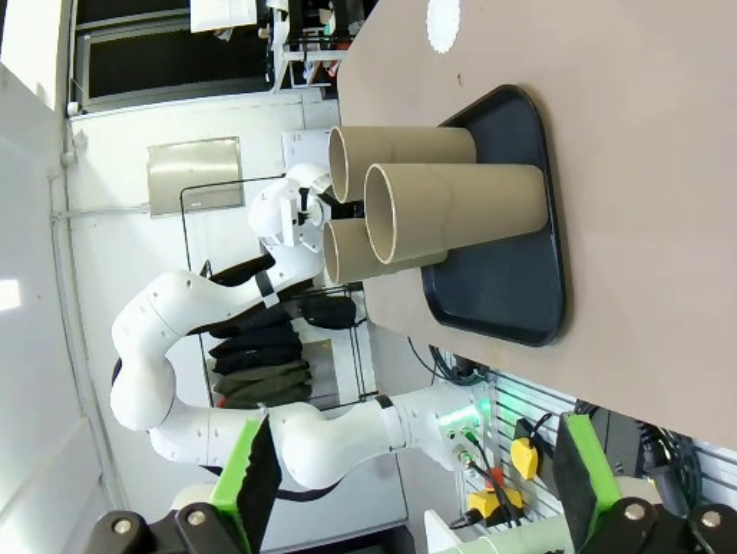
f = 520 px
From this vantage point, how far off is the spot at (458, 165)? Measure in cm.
44.7 cm.

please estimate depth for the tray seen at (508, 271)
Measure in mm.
553 mm.

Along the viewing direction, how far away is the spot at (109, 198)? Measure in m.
3.863 m.

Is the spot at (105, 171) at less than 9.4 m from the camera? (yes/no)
Yes.

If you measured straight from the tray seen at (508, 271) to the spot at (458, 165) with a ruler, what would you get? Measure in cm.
15.8 cm.

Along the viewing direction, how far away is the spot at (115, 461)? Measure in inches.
154.9 in.

